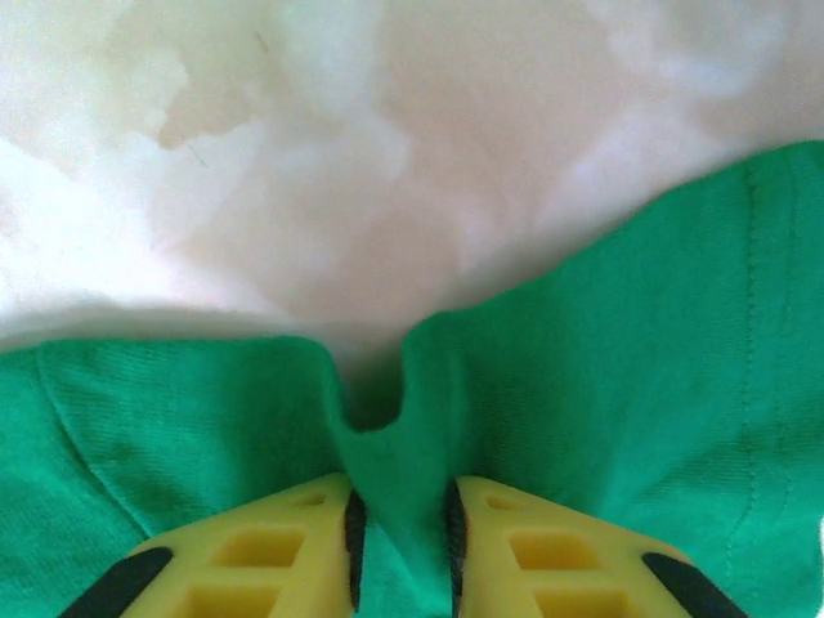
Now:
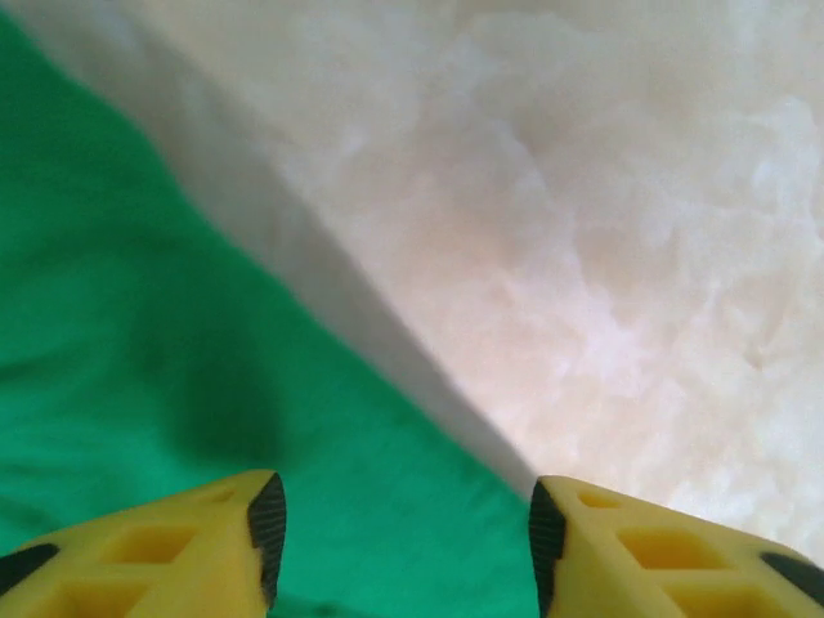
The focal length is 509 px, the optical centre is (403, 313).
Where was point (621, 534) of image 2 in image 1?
on the gripper
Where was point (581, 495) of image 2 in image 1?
on the gripper
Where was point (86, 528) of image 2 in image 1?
on the gripper
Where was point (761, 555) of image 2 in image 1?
on the gripper
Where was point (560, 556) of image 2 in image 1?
on the gripper
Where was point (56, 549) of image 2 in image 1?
on the gripper
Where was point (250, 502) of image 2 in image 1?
on the gripper
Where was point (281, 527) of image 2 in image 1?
on the gripper
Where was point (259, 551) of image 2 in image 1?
on the gripper
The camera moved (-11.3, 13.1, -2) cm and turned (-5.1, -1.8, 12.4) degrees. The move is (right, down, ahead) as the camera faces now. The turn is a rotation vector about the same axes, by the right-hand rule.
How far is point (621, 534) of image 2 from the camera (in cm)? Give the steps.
Match in image 1: it moves with the camera, so can't triangulate
Estimated depth ~ 7.0 cm
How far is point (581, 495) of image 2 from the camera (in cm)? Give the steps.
Match in image 1: it moves with the camera, so can't triangulate
Estimated depth ~ 8.2 cm
